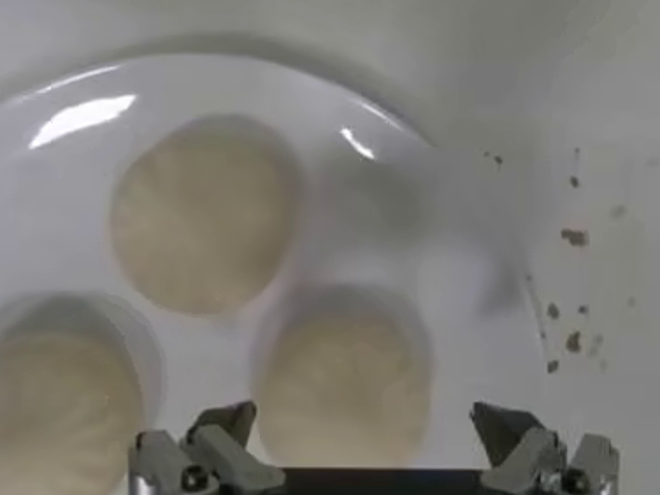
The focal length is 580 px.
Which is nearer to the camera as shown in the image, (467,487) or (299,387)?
(467,487)

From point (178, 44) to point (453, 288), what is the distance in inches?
6.63

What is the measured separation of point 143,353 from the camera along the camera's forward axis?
25.4 centimetres

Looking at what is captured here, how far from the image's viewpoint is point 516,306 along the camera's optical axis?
26.2cm

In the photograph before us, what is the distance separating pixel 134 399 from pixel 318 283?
0.317ft

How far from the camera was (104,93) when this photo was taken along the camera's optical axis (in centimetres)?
24.1

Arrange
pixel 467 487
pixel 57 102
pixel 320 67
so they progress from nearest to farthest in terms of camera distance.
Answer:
pixel 467 487 < pixel 57 102 < pixel 320 67

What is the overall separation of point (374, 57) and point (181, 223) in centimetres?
12.1

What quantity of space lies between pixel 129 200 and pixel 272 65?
0.085 metres

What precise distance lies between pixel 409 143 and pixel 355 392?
0.377ft

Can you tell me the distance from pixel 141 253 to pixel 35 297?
4.8cm

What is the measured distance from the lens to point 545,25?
29.2 centimetres

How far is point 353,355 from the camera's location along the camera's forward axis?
0.864 ft

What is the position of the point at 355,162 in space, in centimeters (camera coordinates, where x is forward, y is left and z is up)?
(25.9, -1.1, 3.8)

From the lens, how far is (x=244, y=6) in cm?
27.3

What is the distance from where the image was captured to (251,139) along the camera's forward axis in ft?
0.839

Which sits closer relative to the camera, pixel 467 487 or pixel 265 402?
pixel 467 487

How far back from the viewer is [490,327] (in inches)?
10.25

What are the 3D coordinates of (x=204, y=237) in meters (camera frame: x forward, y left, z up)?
(0.259, 0.056, 0.004)

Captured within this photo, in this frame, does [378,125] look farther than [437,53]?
No

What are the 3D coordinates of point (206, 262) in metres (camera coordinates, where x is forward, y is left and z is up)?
(0.259, 0.056, -0.007)

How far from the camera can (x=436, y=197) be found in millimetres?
255

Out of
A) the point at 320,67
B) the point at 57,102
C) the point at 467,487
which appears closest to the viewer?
the point at 467,487
